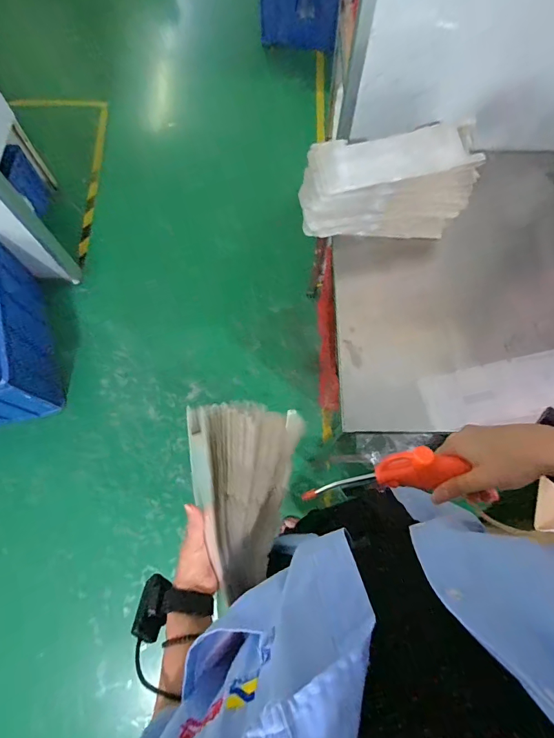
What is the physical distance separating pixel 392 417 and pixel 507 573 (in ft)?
1.687

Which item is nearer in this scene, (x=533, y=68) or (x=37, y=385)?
(x=533, y=68)

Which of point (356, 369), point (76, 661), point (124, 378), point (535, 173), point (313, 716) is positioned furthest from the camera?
point (124, 378)

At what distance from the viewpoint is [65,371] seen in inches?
56.35

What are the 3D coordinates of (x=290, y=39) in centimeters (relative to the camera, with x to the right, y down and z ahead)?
(7.3, -174.6, 211.5)

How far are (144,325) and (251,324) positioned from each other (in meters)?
0.458

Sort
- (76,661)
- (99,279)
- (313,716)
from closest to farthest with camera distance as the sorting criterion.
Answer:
(313,716) → (76,661) → (99,279)

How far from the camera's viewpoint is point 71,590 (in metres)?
1.253

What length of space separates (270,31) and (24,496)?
2.441 meters

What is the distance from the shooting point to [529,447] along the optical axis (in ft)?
1.196

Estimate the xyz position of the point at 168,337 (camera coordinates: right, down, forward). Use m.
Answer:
(-0.470, -0.136, 1.738)

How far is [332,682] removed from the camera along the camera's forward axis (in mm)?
208

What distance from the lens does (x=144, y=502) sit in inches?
56.41

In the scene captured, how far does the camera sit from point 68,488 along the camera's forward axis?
52.98 inches

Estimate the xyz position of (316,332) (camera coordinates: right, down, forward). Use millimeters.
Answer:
(156, -146, 1596)

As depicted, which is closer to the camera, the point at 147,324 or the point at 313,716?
the point at 313,716

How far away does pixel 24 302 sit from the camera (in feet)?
4.396

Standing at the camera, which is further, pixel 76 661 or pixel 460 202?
pixel 76 661

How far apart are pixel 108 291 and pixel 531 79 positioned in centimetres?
154.9

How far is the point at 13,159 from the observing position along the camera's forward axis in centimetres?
155.9

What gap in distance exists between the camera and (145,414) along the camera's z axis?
1.525 m

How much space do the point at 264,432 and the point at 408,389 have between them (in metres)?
0.405

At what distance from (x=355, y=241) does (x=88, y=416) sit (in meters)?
1.110
